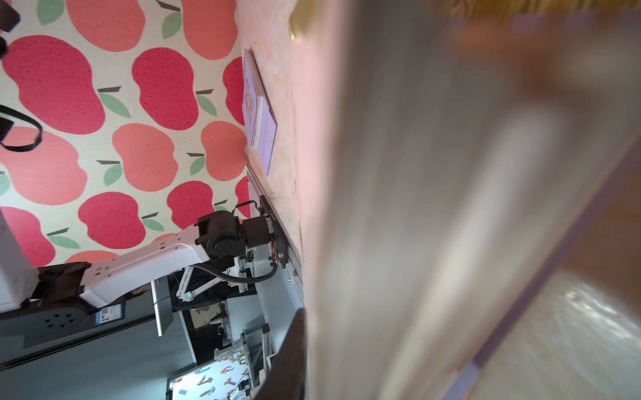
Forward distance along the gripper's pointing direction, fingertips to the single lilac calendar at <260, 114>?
Looking down the gripper's axis, the fingertips are behind the single lilac calendar at <260, 114> by 415 mm.
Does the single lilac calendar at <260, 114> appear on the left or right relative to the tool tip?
To line up with the single lilac calendar at <260, 114>, the gripper must shift left.
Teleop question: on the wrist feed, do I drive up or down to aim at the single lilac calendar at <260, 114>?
In image space, the end effector points at the single lilac calendar at <260, 114> after moving up.
